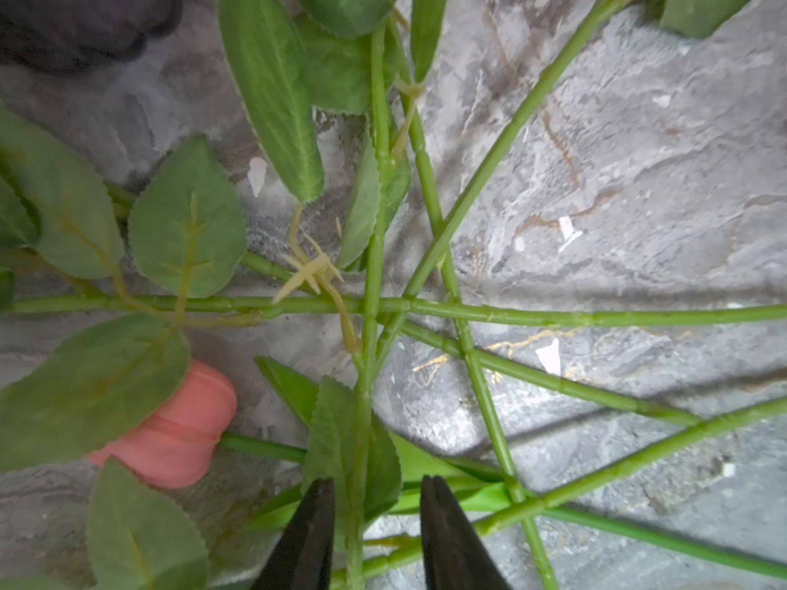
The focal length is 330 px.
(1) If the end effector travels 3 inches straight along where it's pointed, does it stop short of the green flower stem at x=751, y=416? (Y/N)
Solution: N
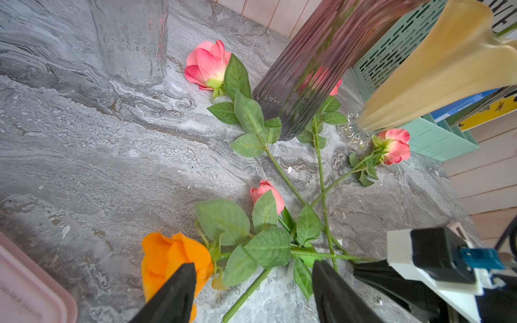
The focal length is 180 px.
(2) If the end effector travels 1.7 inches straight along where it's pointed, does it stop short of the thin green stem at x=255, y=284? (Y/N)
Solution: Y
